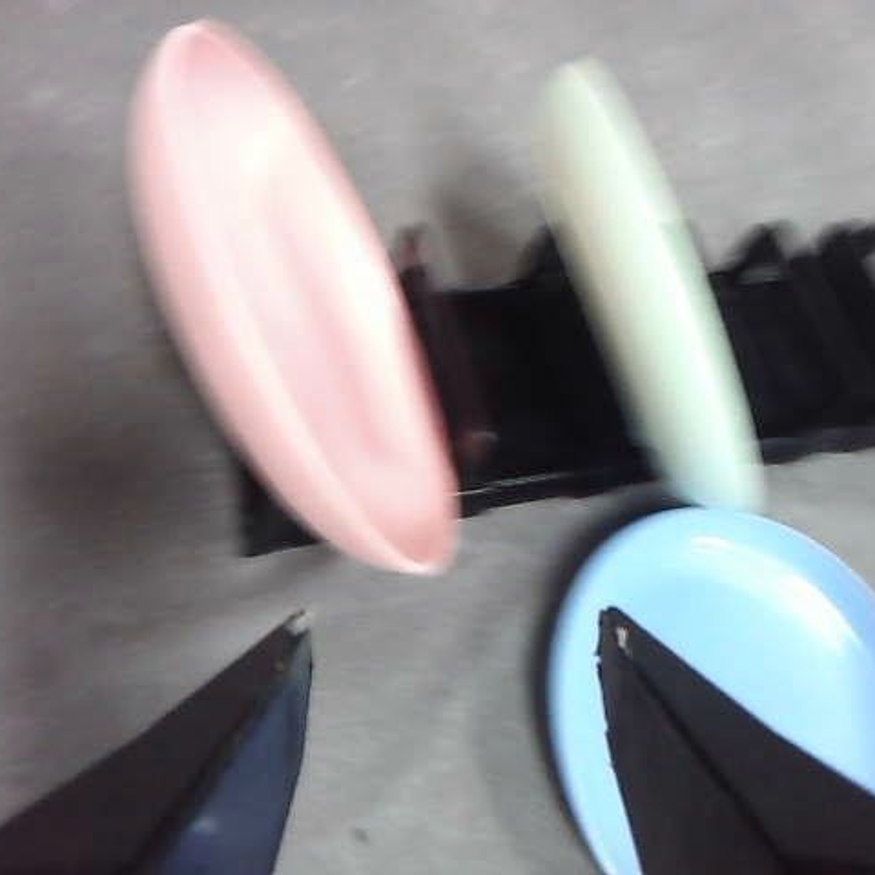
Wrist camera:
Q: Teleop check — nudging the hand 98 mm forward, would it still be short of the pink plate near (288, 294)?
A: Yes
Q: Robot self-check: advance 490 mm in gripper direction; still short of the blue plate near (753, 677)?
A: No
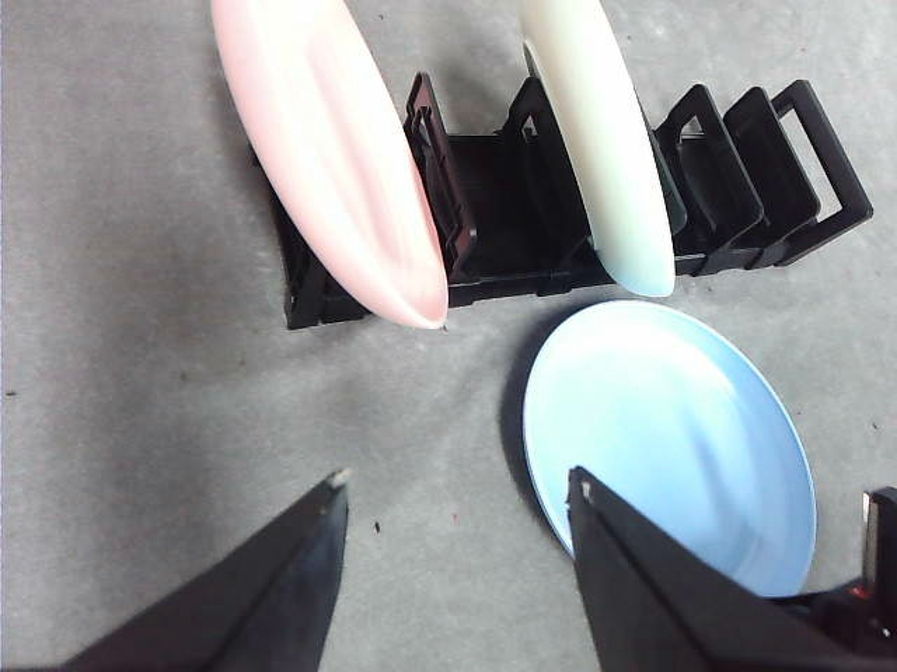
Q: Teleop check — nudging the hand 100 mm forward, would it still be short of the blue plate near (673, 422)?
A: Yes
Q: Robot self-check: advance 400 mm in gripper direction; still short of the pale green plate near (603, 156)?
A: No
